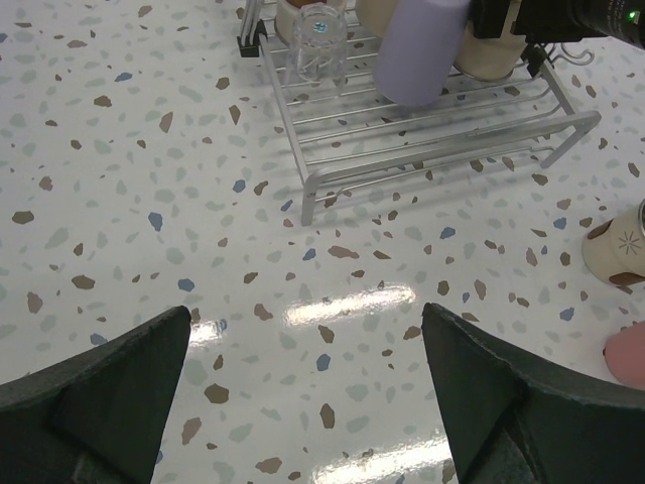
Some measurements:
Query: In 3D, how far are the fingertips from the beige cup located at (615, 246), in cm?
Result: Around 36.8 centimetres to the beige cup located at (615, 246).
